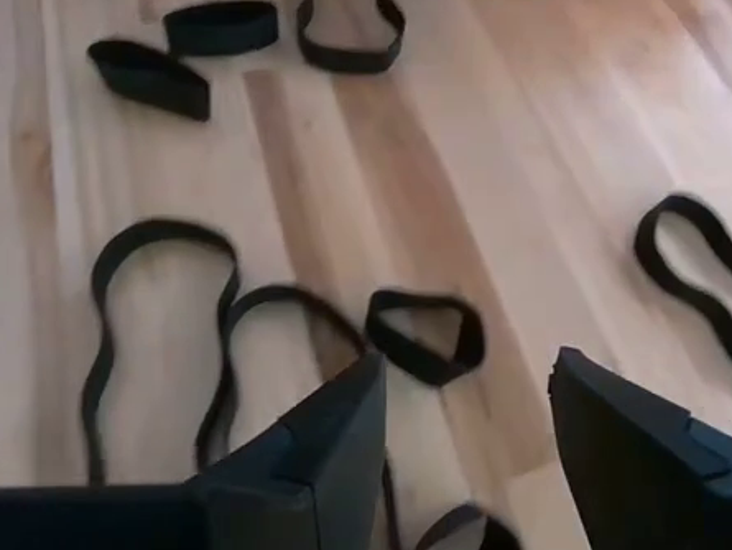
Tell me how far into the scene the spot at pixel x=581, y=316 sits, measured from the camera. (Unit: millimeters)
About 242mm
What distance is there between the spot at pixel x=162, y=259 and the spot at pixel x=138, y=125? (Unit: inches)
About 2.9in
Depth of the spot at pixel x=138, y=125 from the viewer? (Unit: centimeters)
About 26.2cm
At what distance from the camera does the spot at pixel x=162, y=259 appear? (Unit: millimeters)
About 232mm
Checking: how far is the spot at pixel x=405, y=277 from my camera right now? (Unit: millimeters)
About 241mm
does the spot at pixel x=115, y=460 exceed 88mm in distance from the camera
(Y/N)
Y
